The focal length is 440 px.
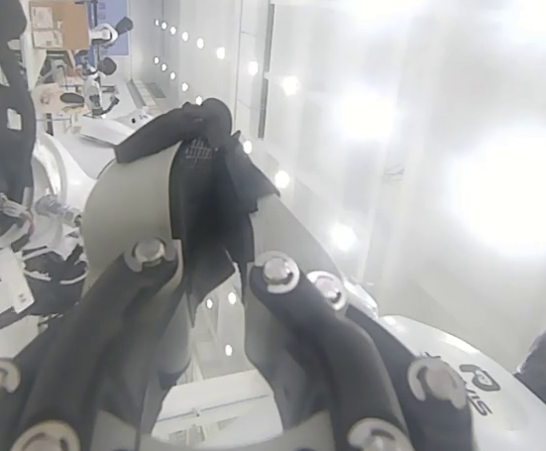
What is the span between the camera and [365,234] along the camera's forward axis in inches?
216.98

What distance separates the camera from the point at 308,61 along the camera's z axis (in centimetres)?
572.5

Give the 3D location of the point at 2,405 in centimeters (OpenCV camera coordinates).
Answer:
(-4.4, 2.8, 7.1)

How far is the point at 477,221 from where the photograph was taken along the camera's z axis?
4.43 metres

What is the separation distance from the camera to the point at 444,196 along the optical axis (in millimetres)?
4632

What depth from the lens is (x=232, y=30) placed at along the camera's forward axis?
6.52 m

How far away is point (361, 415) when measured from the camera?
73 mm

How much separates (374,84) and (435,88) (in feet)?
2.48

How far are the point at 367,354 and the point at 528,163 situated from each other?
4.51 meters

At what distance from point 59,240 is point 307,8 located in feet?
19.91

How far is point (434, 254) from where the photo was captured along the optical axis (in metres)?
4.84

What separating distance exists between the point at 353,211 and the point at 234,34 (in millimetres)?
3380

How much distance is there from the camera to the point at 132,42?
5.87m

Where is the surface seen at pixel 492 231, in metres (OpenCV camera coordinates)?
(1.964, -0.007, 4.348)

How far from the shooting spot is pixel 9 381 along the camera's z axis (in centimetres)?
7.3

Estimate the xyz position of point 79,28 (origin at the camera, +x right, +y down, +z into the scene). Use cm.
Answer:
(-95.2, -97.1, 194.5)
